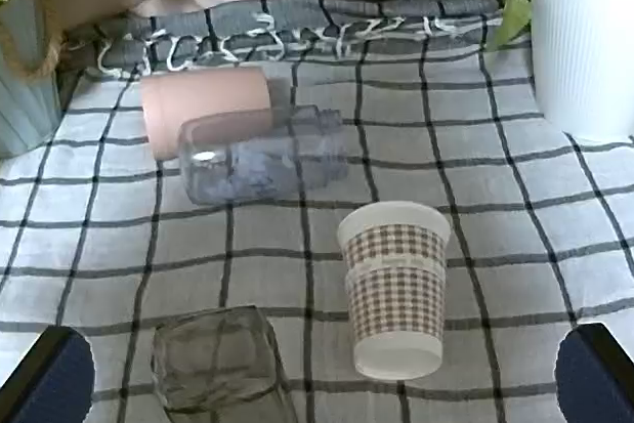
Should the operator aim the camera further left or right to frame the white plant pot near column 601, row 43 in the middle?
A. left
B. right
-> B
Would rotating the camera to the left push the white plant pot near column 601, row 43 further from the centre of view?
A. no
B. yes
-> B
